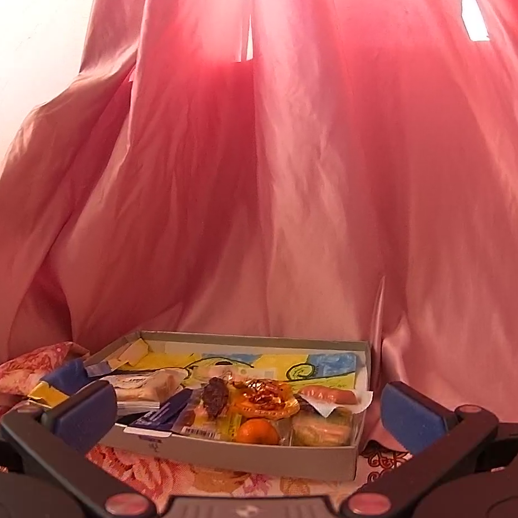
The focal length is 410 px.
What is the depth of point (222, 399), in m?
0.396
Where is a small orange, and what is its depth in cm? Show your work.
Location: (256, 429)
Edge pixels: (237, 430), (277, 432)
Size in pixels = √((277 - 237)² + (432 - 430)²) = 40 px
Physical size ≈ 3.4 cm
Depth = focal length × physical size / size in pixels = 410 × 3.4 / 40 = 34.9 cm
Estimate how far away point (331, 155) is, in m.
0.513
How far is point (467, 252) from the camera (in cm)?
51.7
